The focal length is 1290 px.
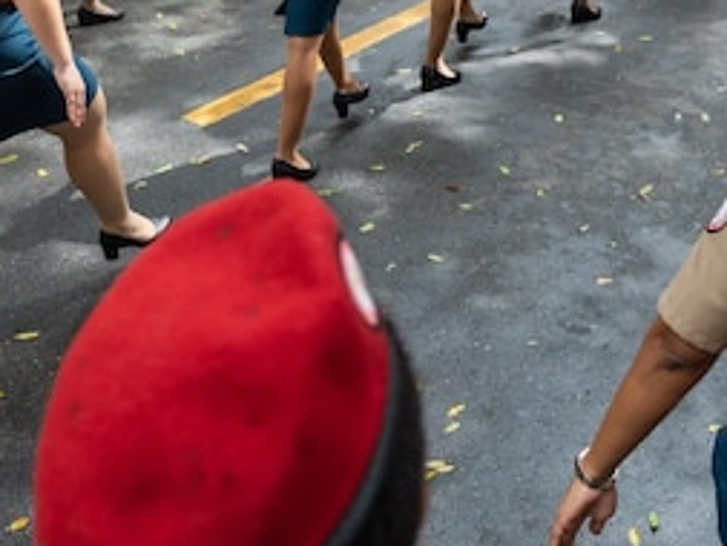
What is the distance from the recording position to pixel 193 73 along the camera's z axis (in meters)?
7.20

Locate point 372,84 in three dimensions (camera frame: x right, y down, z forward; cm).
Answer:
(5, -104, 708)

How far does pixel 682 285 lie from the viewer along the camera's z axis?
7.66 ft

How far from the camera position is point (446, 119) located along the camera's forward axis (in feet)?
21.8

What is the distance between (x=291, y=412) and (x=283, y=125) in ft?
16.2

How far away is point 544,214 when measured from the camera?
5.69 m

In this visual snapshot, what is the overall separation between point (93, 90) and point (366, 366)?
12.6 ft

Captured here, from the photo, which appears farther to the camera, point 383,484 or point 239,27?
point 239,27

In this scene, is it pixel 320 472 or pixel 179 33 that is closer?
pixel 320 472

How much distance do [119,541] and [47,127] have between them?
3839 millimetres

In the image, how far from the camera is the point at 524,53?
24.8ft

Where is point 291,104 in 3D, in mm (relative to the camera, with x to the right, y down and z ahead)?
(-327, -766, 5852)

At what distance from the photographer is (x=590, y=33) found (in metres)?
7.88

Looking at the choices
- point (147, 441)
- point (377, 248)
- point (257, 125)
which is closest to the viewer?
point (147, 441)

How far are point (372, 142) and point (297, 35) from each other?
2.48 ft

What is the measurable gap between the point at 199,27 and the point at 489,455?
4501 millimetres

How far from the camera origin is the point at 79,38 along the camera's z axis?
25.3ft

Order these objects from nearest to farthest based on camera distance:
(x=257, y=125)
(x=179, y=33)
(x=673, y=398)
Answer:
1. (x=673, y=398)
2. (x=257, y=125)
3. (x=179, y=33)

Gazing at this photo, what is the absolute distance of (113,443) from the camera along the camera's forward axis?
1023 mm

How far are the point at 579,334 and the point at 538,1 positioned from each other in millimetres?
4181

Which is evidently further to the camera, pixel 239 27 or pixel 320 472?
pixel 239 27

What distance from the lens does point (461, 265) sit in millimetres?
5261

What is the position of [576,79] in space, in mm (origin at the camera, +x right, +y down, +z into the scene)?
(1183, -1081, 7154)
